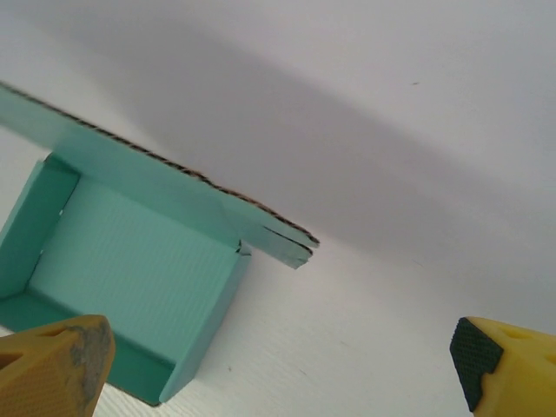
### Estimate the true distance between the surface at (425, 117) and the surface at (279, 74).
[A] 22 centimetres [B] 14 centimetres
B

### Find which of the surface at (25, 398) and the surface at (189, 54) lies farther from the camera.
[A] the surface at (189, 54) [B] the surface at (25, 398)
A

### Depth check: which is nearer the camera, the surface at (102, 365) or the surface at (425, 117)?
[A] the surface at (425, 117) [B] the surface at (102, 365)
B

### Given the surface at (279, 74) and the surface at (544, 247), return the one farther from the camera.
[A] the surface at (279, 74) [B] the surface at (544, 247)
A

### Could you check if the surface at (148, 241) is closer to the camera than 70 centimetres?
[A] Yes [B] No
A

